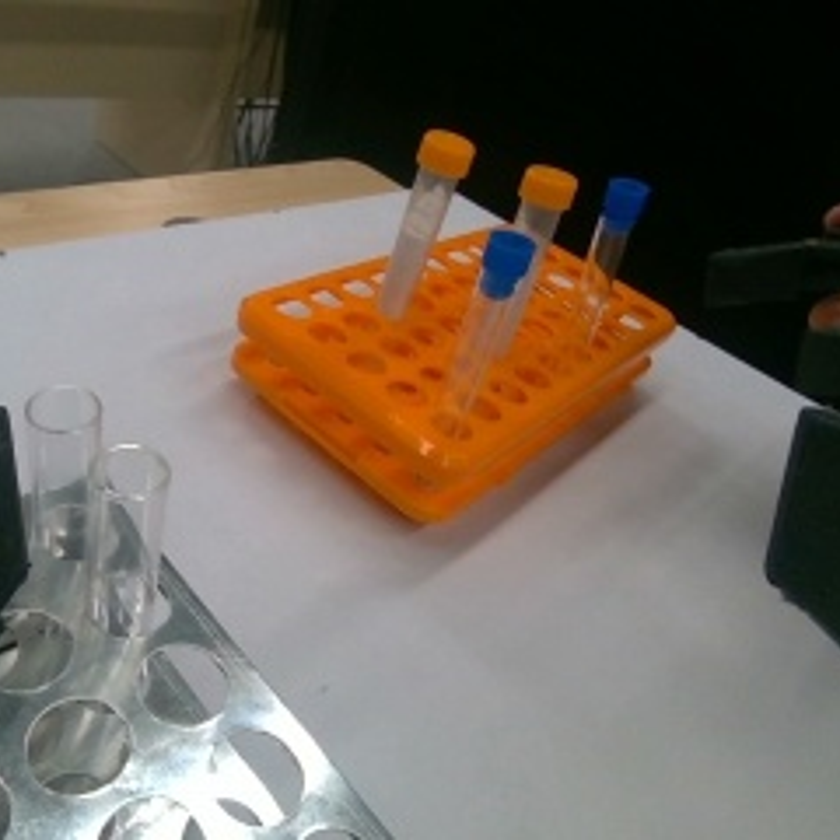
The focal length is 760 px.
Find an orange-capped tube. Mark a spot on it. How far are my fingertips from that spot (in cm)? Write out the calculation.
Where the fingertips would meet: pixel (381, 433), depth ≈ 11.2 cm
Orange-capped tube: pixel (446, 152), depth ≈ 29.7 cm
Forward = object depth - fingertip depth = 29.7 - 11.2 = 18.5 cm
Right of the fingertips ≈ 4.2 cm
Down from the fingertips ≈ -10.7 cm
Distance = √(forward² + right² + down²) = √(18.5² + 4.2² + (-10.7)²) = 21.8 cm
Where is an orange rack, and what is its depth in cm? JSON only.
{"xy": [348, 369], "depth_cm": 30.5}
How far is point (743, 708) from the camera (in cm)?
28.4
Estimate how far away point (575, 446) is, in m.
0.394
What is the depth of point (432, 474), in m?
0.284
